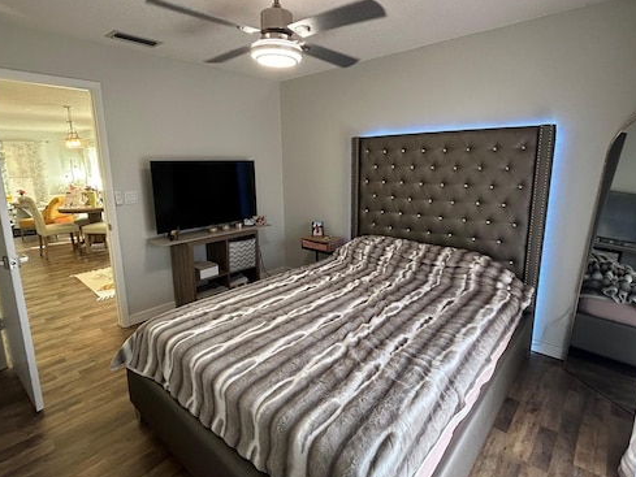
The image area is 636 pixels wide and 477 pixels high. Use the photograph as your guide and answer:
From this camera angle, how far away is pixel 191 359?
156cm

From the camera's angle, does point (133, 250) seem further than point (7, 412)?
Yes

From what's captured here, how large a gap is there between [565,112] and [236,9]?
227 cm

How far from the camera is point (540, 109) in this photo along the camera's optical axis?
2345 millimetres

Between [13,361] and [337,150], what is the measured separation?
3152 mm

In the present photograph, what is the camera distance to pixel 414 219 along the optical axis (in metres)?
2.96

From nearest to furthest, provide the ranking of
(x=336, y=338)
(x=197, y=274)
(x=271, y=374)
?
(x=271, y=374), (x=336, y=338), (x=197, y=274)

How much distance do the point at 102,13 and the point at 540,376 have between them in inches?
148

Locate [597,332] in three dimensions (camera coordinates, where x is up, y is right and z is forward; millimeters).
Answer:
(-626, 1891, 2309)

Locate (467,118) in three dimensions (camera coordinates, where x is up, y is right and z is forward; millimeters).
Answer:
(957, 1191, 2645)

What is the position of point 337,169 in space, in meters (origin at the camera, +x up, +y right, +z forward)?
(0.74, 0.21, 3.56)

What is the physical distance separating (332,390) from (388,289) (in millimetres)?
1135

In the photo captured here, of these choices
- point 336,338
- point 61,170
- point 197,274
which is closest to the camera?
point 336,338

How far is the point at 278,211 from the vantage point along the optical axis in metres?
4.21

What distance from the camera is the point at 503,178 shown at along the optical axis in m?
2.47

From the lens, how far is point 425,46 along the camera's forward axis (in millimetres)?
2728

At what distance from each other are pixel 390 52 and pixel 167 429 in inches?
124

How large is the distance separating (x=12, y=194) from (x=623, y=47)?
1035 cm

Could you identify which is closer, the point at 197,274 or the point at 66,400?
the point at 66,400

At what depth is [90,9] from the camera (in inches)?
79.7

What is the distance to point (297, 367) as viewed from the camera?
146 centimetres

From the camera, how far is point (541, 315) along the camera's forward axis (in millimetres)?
2569

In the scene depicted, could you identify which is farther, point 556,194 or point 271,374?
point 556,194
